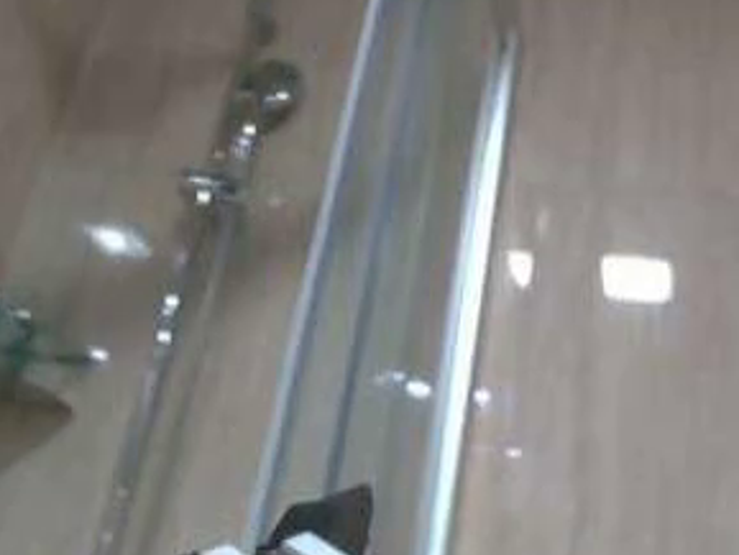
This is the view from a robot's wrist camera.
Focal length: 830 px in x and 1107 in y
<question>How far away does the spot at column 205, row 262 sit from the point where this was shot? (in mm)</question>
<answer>1451</answer>
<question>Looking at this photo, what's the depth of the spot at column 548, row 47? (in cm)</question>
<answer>142.5</answer>
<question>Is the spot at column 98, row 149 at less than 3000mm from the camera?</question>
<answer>yes</answer>
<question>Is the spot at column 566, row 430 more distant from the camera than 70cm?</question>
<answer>yes</answer>
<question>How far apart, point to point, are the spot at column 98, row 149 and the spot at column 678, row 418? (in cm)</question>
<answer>110.0</answer>
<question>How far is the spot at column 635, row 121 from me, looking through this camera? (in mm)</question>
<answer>1322</answer>
